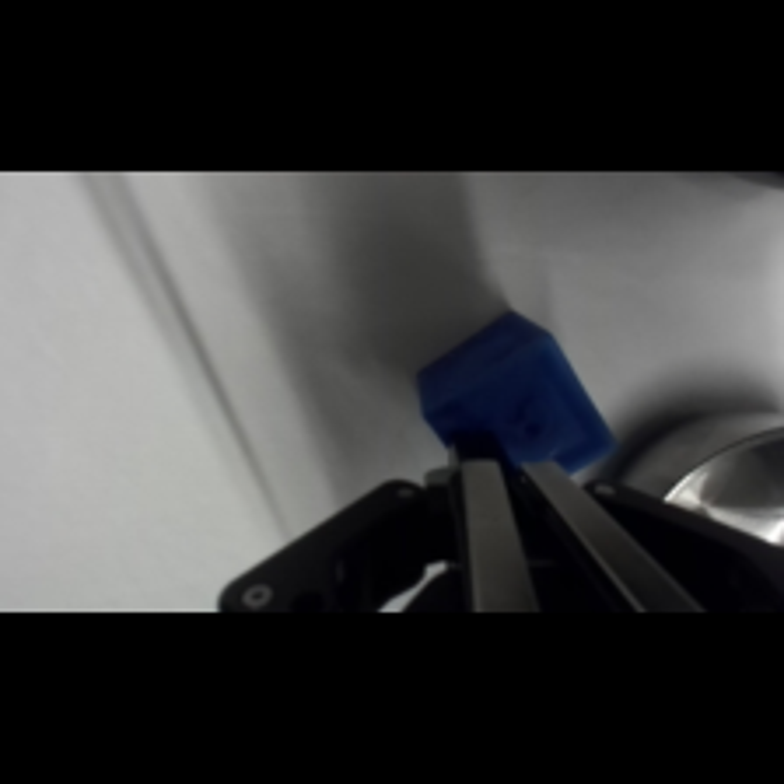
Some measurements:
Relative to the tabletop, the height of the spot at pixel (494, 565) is 5 inches.
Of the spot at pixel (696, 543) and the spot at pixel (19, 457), the spot at pixel (19, 457) is lower.
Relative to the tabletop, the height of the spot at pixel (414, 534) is 4 inches.
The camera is 8 inches above the tabletop.
